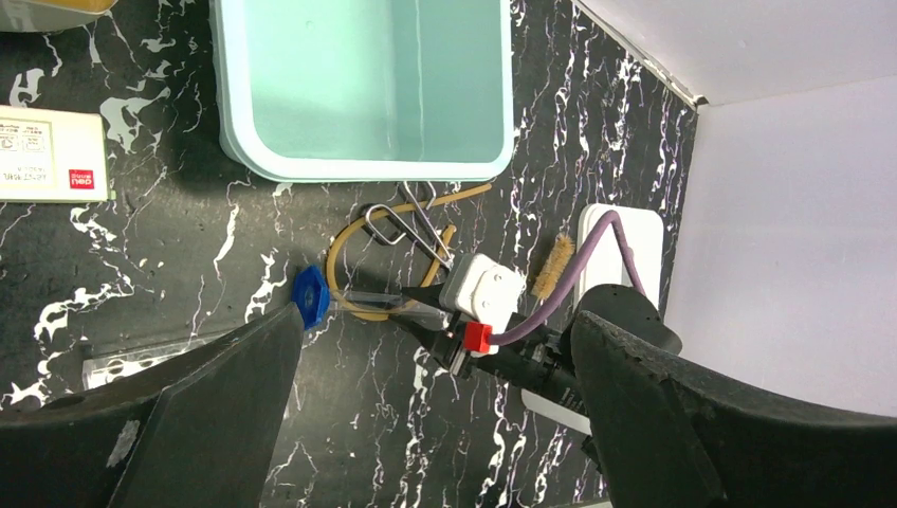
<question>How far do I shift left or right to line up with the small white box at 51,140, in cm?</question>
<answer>left: 23.9 centimeters</answer>
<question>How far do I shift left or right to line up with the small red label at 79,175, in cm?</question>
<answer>left: 22.9 centimeters</answer>
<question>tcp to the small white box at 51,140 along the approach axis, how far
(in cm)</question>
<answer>about 15.4 centimeters</answer>
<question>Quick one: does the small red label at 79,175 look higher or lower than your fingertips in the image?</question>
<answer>higher</answer>
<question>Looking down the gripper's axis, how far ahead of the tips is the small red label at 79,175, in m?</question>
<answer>about 0.144 meters</answer>
